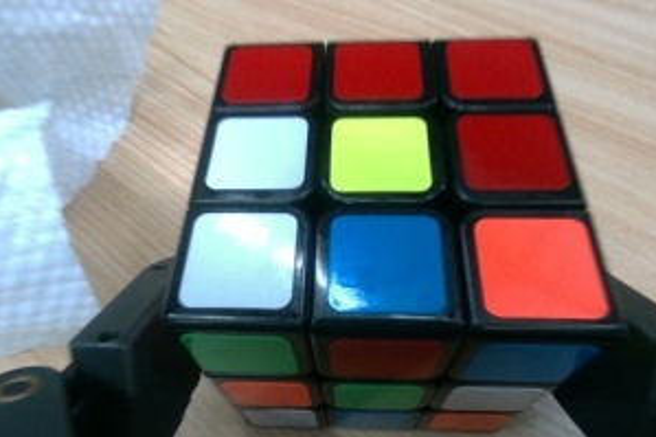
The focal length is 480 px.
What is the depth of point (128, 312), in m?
0.070
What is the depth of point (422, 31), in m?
0.175
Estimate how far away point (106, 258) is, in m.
0.131
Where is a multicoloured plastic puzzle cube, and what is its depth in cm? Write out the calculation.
Pixel: (389, 301)
Edges: (185, 234), (593, 234)
Apparent size = 593 - 185 = 408 px
Actual size ≈ 5.1 cm
Depth = focal length · actual size / apparent size = 480 · 5.1 / 408 = 6.0 cm
